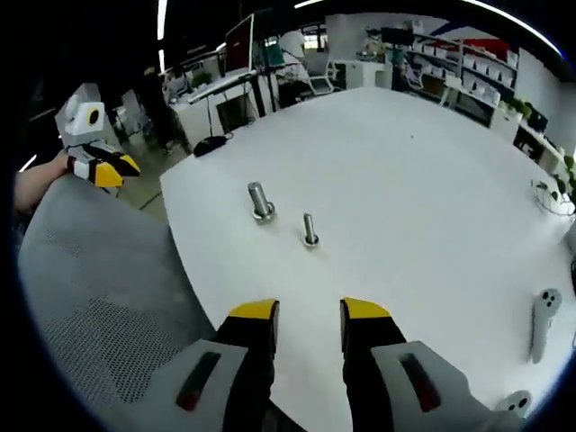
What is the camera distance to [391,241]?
0.238 m

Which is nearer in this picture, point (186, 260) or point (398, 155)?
point (186, 260)

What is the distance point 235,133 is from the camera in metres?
0.571

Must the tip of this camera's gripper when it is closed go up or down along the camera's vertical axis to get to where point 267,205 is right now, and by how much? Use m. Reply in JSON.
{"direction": "up", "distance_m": 0.072}

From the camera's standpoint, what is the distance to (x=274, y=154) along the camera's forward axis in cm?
42.7

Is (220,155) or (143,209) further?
(143,209)

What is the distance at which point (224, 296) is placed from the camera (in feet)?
0.719

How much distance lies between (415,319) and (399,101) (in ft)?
2.889

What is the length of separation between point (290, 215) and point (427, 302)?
23.1 cm

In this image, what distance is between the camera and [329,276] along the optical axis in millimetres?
221

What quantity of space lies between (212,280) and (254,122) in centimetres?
56.6

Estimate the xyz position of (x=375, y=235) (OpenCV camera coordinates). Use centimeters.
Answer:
(10.4, 2.5, 24.9)

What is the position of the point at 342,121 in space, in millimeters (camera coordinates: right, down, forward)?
(129, -293, 521)

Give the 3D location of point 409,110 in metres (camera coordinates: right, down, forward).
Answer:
(0.430, -0.423, 0.577)

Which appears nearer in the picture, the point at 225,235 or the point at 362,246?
the point at 362,246

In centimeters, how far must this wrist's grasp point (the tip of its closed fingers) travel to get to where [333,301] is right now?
8.8

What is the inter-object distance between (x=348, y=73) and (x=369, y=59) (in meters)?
1.182

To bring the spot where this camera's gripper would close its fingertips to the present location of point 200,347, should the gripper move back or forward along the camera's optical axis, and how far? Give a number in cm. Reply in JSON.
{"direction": "back", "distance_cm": 7.3}

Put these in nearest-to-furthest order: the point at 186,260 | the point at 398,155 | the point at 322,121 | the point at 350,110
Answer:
the point at 186,260
the point at 398,155
the point at 322,121
the point at 350,110

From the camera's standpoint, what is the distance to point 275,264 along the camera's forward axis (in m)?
0.243

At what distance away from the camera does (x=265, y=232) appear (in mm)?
279

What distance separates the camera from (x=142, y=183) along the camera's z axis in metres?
2.254

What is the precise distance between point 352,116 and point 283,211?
0.443 metres

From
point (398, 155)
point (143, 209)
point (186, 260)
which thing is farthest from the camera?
point (143, 209)

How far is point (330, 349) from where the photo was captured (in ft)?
0.537

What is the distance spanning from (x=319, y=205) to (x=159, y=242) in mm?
308

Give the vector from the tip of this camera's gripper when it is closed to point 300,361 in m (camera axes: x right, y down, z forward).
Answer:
(-0.011, 0.097, 0.031)
